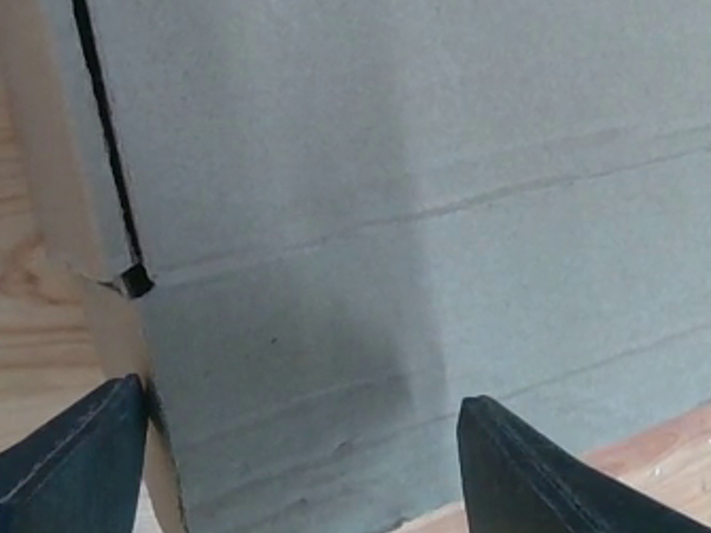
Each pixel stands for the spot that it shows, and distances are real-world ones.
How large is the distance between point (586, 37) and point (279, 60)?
73mm

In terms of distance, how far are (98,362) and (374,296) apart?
79 mm

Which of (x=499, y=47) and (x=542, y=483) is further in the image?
(x=499, y=47)

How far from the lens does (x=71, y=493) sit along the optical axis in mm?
99

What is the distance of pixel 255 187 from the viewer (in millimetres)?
143

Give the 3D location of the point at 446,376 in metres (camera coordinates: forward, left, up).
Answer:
(0.166, -0.018, -0.022)

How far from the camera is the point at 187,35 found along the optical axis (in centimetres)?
13.6

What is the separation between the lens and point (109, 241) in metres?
0.13

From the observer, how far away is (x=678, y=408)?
0.20m

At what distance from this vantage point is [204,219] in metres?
0.14

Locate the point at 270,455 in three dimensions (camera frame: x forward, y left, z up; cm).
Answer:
(14.7, 1.5, -3.4)

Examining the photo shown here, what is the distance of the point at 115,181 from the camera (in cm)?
13.4

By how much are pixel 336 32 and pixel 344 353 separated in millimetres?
58

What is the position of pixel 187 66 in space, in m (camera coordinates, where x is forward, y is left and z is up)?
(0.136, 0.028, 0.033)

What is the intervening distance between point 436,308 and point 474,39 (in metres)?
0.05

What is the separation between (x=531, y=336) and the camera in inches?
6.97

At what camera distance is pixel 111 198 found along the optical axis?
0.13 m

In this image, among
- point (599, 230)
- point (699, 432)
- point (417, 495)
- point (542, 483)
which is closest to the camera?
point (542, 483)

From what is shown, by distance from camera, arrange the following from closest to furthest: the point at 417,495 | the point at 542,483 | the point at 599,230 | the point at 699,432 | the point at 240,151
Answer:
the point at 542,483
the point at 240,151
the point at 417,495
the point at 599,230
the point at 699,432

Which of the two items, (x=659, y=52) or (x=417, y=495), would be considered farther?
(x=659, y=52)

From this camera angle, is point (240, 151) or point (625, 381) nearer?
point (240, 151)

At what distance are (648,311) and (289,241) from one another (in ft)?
0.30

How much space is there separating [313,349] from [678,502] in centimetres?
21.8
